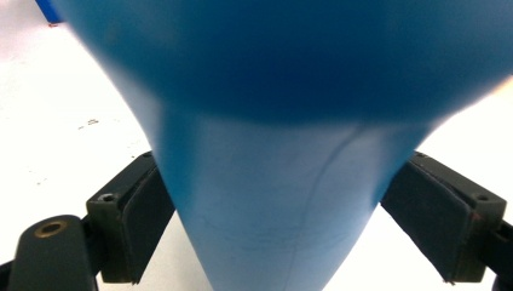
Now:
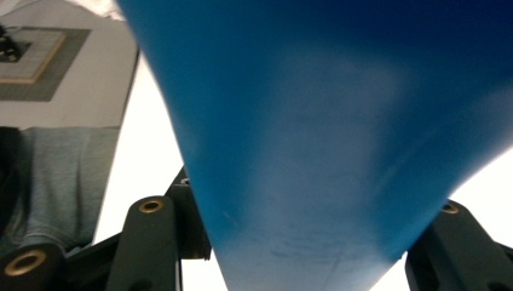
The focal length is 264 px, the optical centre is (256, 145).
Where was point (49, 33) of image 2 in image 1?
out of view
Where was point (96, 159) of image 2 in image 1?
out of view
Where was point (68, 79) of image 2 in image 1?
out of view
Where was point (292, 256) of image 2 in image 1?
moved
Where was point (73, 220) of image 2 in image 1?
out of view
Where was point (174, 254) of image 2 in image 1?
on the gripper
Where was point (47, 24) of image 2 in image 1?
out of view
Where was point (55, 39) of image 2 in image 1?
out of view
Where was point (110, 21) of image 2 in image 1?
out of view
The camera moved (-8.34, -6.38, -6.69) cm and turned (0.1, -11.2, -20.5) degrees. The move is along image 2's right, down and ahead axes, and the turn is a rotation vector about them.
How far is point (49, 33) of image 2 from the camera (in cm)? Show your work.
Same point in image 1: out of view, so can't triangulate
Depth ≈ 149.6 cm
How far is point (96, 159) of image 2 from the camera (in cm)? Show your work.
Same point in image 1: out of view, so can't triangulate
Depth ≈ 41.4 cm
